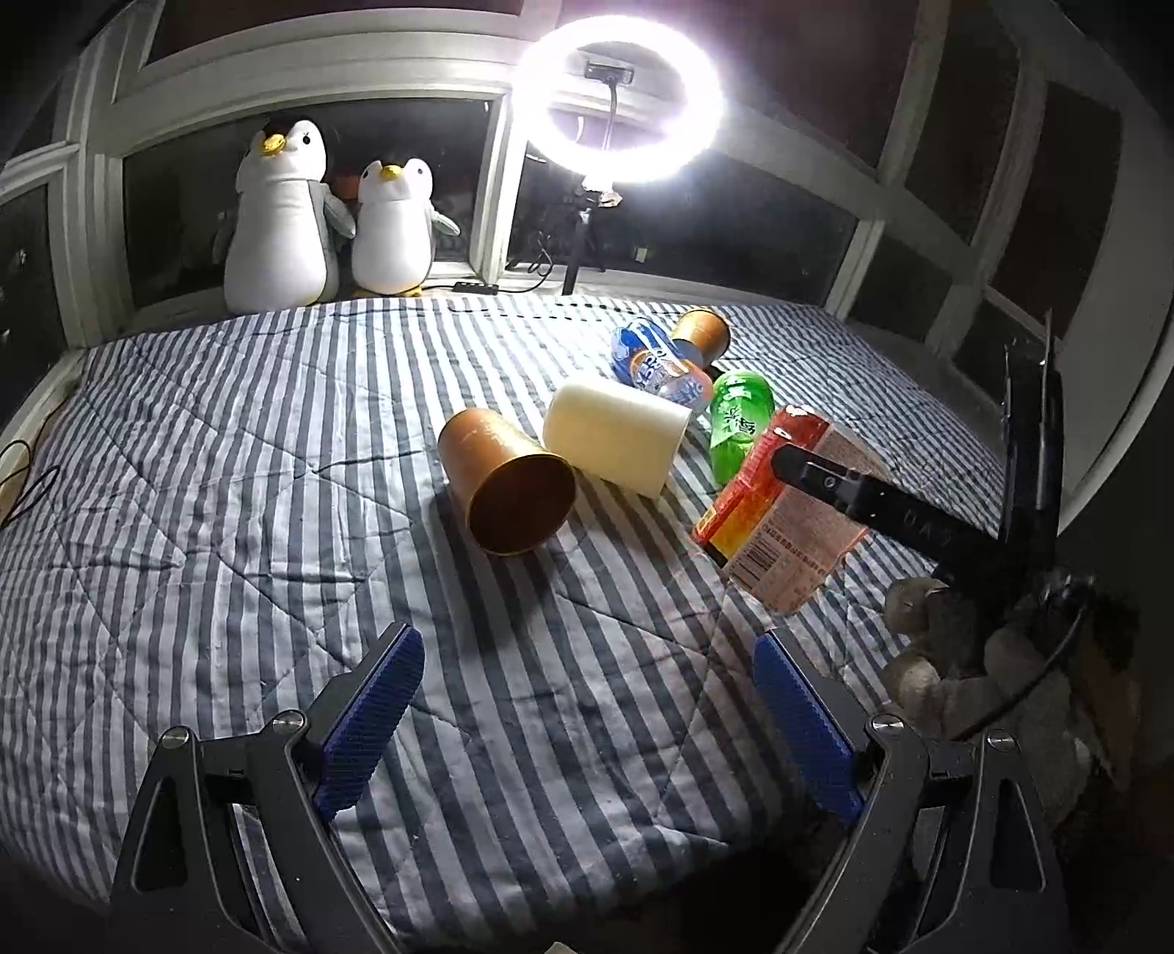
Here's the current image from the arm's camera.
[request] Does the width of the white cup exceed 6 cm? Write 1 for yes and 0 for no.
[reply] 1
[request] Out of the green bottle and the white cup, which one is the farther away?
[reply] The green bottle.
[request] what is distance of the striped bed cover to the camera
(in cm)
[reply] 25.3 cm.
[request] how far apart the white cup at 617,432 and the plush penguin at 393,253
(in cm)
[reply] 45.6 cm.
[request] Give me the depth of the plush penguin at 393,253. (in cm)
[reply] 51.2 cm.
